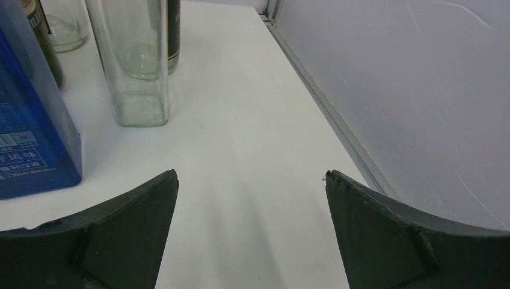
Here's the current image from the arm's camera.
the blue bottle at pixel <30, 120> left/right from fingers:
0.134 metres to the left
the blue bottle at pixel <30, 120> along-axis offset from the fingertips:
0.029 metres
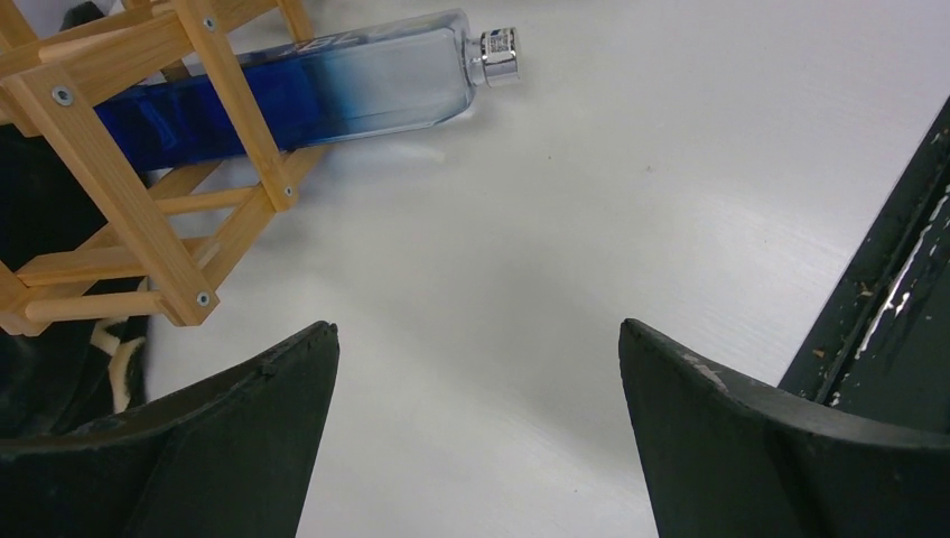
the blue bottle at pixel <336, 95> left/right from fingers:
0.093 metres to the left
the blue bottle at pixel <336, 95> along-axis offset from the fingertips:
0.212 metres
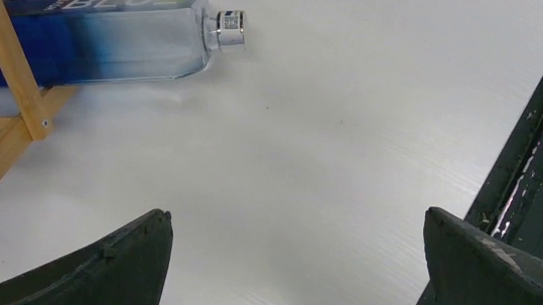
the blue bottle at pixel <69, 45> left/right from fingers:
0.182 metres to the left
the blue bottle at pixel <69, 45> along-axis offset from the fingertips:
0.212 metres
